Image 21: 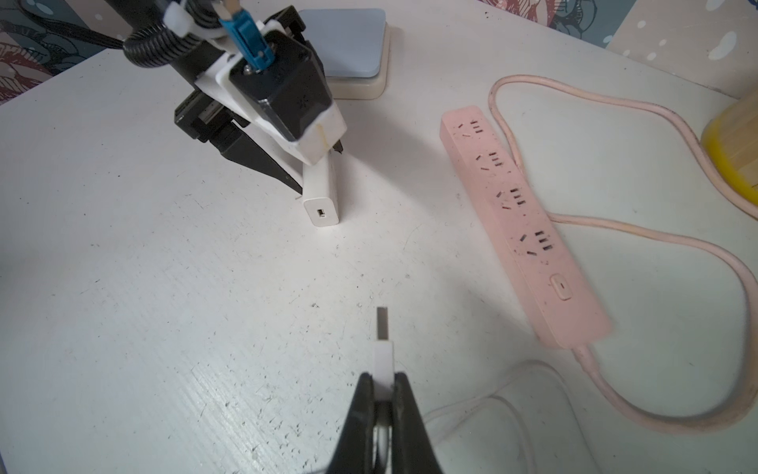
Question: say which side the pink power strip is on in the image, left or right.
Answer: right

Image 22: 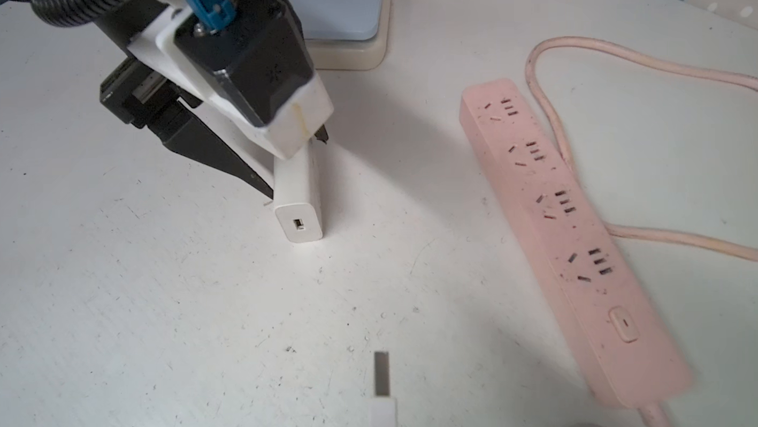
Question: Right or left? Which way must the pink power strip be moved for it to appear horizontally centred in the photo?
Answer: left

